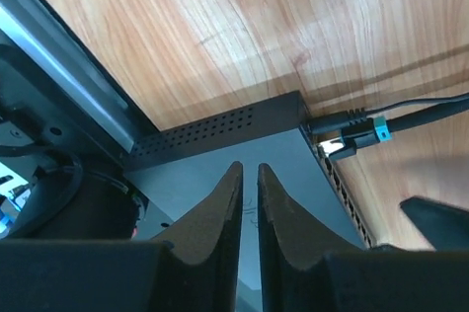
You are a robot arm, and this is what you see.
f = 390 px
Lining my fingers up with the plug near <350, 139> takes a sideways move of 5 centimeters right.
